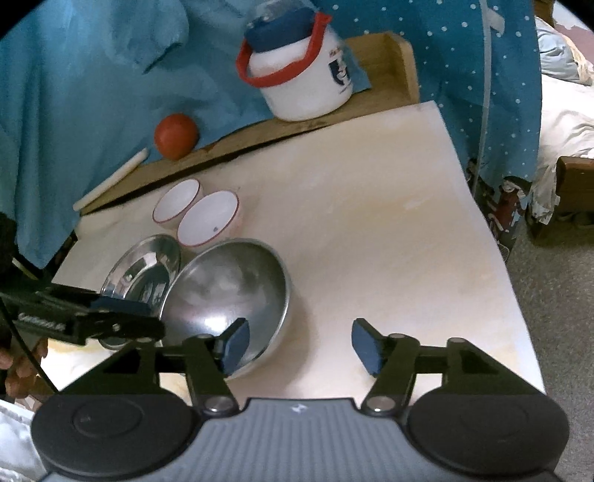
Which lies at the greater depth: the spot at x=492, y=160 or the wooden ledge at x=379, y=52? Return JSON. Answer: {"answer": "spot at x=492, y=160"}
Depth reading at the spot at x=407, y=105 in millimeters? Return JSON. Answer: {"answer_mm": 239}
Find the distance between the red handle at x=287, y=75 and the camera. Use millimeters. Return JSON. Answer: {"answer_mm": 223}
